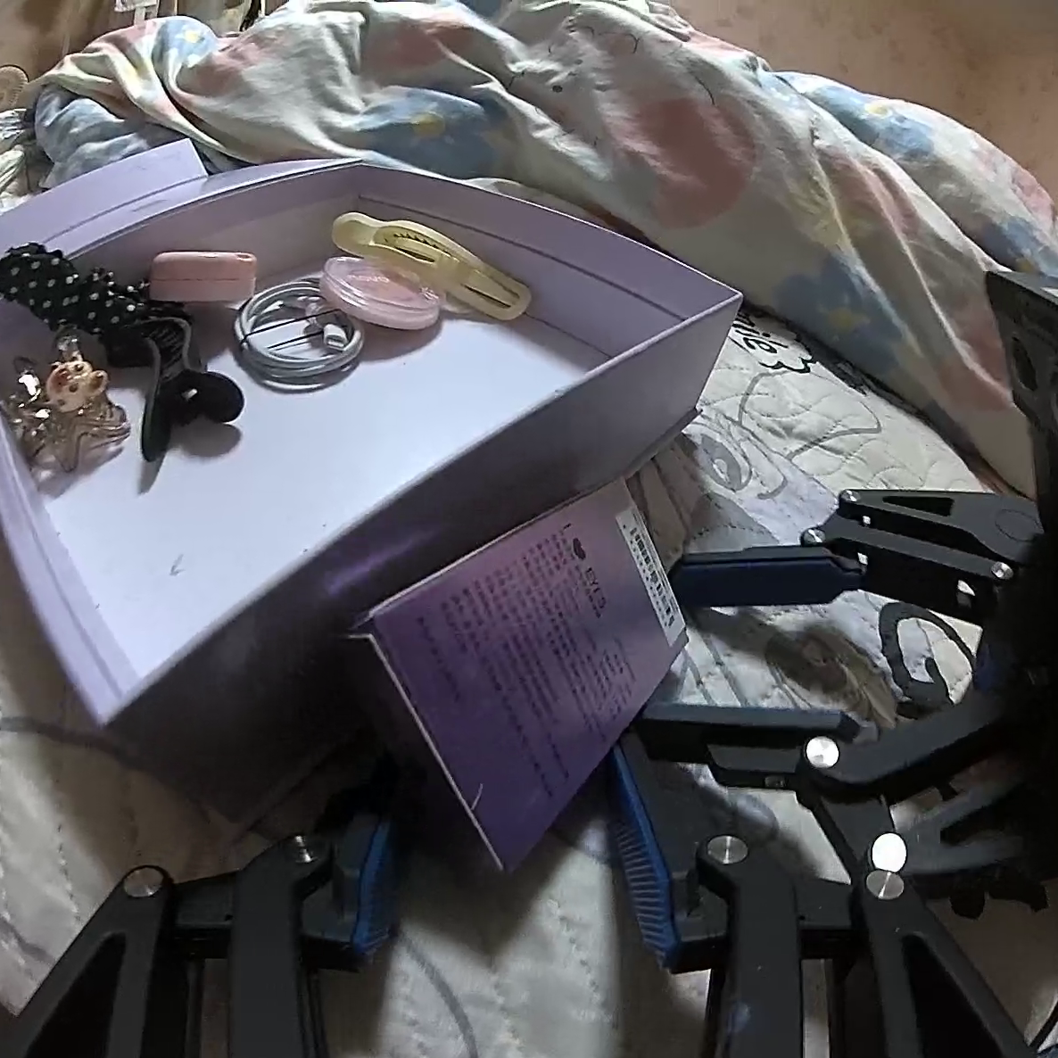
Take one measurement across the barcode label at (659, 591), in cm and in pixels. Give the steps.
Real size: about 3.6 cm
Opposite edges: (625, 510), (679, 637)
Size in pixels = sqrt((679 - 625)^2 + (637 - 510)^2) = 138 px
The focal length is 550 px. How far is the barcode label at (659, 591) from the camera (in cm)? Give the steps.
Depth = focal length * real size / size in pixels = 550 * 3.6 / 138 = 14.3 cm
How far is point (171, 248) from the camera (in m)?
0.175
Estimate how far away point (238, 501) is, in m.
0.145
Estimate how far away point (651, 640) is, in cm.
12.9
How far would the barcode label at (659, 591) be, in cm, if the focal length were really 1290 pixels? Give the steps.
Depth = focal length * real size / size in pixels = 1290 * 3.6 / 138 = 33.7 cm
